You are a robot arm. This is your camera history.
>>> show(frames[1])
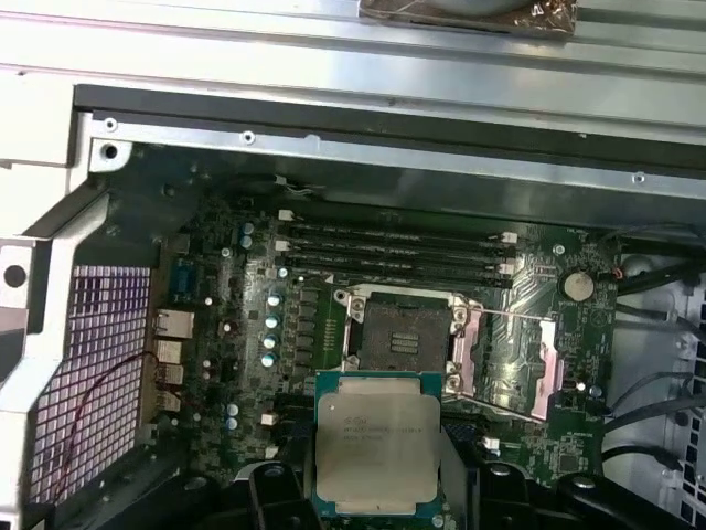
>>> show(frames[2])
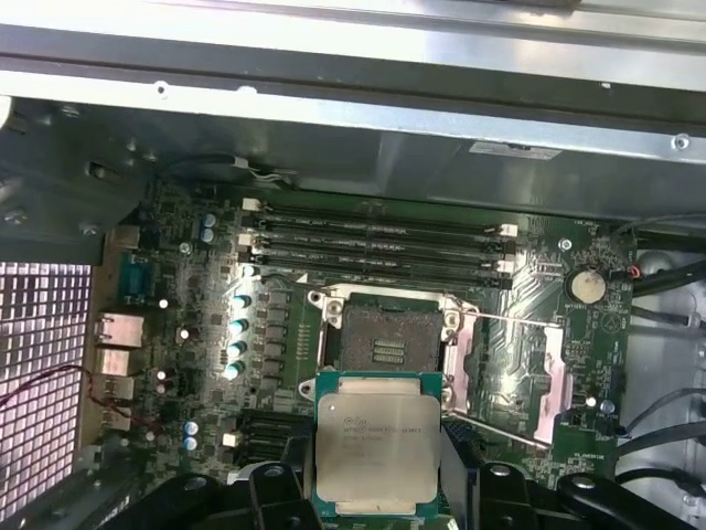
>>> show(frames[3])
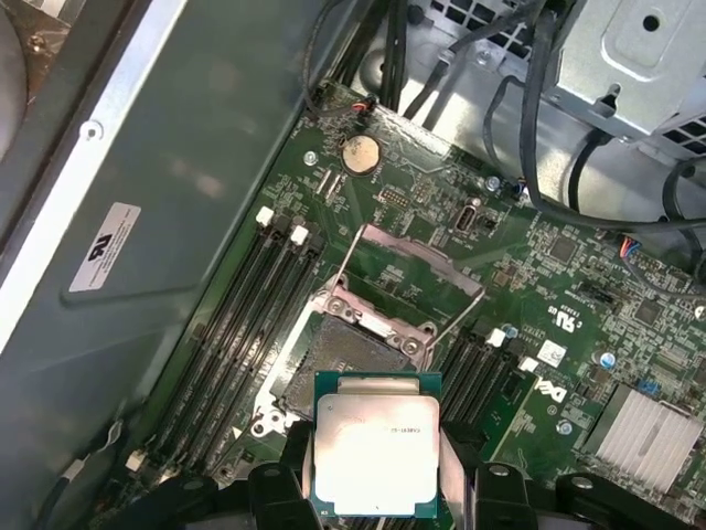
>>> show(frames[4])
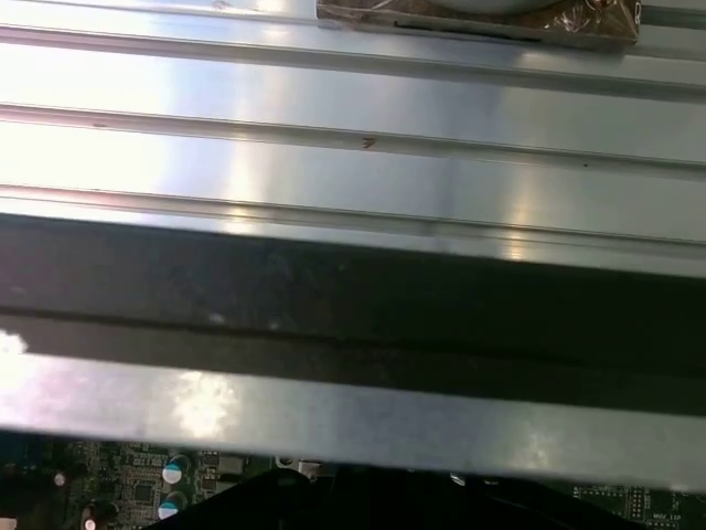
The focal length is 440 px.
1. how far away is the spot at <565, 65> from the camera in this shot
Roughly 223 millimetres.
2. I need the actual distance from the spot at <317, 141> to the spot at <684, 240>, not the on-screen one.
That's roughly 194 millimetres.
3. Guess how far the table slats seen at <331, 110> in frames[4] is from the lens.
Maybe 222 millimetres.
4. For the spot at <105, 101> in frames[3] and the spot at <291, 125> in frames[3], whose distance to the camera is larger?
Farther: the spot at <291, 125> in frames[3]
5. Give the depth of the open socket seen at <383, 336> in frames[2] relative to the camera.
Its depth is about 263 millimetres.
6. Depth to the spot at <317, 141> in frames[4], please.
The camera is 225 millimetres from the spot at <317, 141> in frames[4].
